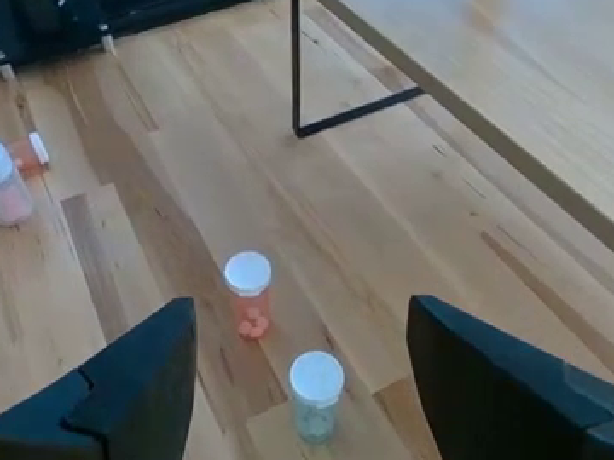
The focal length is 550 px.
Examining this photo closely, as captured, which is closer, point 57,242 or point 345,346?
point 345,346

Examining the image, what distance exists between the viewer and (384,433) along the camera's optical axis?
1.036 feet

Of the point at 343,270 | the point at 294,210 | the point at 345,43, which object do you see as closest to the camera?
the point at 343,270

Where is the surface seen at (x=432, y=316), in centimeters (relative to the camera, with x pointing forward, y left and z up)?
(9.7, -2.1, -1.5)

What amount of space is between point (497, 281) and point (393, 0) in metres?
0.20

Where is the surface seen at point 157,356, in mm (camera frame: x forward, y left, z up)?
(77, 21, -18)

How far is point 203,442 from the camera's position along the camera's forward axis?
309mm

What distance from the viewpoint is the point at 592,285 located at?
38.5cm

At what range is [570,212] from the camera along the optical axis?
24.1cm

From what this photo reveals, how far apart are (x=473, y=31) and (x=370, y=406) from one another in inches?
8.71

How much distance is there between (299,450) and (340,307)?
9.8 centimetres

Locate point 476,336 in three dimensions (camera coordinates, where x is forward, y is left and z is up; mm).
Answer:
(88, -26, -16)

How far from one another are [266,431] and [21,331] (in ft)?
0.58

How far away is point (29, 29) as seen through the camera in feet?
1.80

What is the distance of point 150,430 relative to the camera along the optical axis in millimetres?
72

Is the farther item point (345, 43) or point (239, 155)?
point (345, 43)

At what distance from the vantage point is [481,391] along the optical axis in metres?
0.08

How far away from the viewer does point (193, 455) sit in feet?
1.00

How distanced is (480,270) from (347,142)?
6.24 inches

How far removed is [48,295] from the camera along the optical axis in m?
0.37

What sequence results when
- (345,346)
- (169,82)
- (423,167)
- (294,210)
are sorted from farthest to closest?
(169,82)
(423,167)
(294,210)
(345,346)

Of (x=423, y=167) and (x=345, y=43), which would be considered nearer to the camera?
(x=423, y=167)

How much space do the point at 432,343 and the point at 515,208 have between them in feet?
1.19
